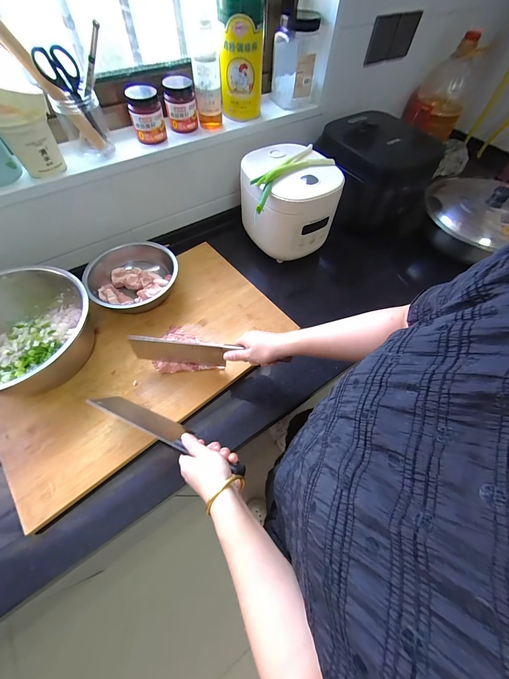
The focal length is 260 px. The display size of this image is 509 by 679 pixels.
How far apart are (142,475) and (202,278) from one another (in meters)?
0.468

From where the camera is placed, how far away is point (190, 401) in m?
0.517

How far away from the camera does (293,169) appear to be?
0.599 metres

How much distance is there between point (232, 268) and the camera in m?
0.708

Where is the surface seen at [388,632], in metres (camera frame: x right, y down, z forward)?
(0.070, 0.153, 0.138)

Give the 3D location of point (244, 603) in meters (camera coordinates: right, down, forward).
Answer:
(-0.010, 0.260, 0.260)

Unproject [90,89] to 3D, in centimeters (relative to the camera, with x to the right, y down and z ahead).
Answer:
(-31.4, -48.0, 50.5)

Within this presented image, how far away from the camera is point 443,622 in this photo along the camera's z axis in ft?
0.414

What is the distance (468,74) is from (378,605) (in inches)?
52.20

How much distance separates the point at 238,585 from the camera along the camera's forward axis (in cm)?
26.9

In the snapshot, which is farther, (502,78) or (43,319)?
(502,78)

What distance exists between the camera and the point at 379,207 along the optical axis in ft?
2.435

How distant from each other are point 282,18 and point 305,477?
3.277 feet

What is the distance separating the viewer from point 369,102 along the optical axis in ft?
2.987

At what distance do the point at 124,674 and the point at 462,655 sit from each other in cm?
147.0

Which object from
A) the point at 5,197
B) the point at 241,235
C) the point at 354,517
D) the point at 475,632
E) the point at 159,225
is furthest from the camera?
the point at 241,235

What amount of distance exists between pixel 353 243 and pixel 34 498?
3.182 feet

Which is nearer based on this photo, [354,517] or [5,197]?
[354,517]

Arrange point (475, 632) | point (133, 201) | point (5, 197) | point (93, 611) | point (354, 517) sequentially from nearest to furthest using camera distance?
point (475, 632) < point (354, 517) < point (5, 197) < point (133, 201) < point (93, 611)

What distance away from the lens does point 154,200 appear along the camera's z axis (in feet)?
2.196

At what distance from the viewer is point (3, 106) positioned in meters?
0.423

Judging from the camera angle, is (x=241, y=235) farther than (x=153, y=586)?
No

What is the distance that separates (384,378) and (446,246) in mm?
772
